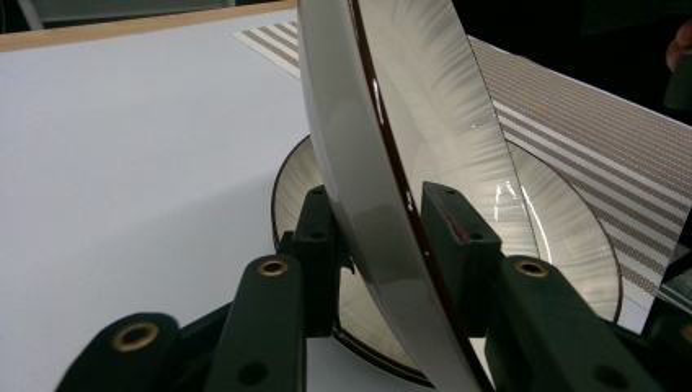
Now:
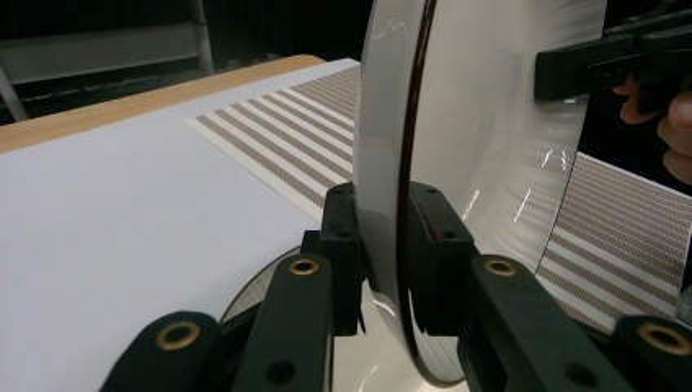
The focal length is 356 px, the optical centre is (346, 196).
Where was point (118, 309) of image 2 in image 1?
[186, 163]
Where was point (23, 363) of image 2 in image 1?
[114, 189]
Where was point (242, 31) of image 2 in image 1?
out of view
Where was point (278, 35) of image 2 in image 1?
out of view
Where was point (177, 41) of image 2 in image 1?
out of view
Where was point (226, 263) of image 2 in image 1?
[277, 141]
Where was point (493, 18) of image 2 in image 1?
out of view
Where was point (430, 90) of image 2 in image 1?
out of view
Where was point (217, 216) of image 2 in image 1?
[267, 106]
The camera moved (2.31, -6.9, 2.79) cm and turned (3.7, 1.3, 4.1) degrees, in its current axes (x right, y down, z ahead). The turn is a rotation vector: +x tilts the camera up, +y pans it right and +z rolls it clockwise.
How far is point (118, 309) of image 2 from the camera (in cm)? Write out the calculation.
Same point in image 1: (186, 163)
Lens distortion: small
Corrected for the turn = (186, 163) rotated by (-3.7, -1.3, -4.1) degrees = (176, 198)
Parallax in y = 198 - 309 = -111 px
Pixels from centre = 198 - 196 = 2 px
Depth = (focal length × move down - pixels from centre × move ahead) / parallax = (356 × (-6.9) - 2 × 2.79) / (-111) = (-2456.4 - 5.58) / (-111) = -2461.98 / (-111) = 22.2 cm
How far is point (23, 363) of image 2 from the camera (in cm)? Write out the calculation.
Same point in image 1: (114, 189)
Lens distortion: small
Corrected for the turn = (114, 189) rotated by (-3.7, -1.3, -4.1) degrees = (103, 229)
Parallax in y = 229 - 363 = -134 px
Pixels from centre = 229 - 196 = 33 px
Depth = (focal length × move down - pixels from centre × move ahead) / parallax = (356 × (-6.9) - 33 × 2.79) / (-134) = (-2456.4 - 92.07) / (-134) = -2548.47 / (-134) = 19.0 cm
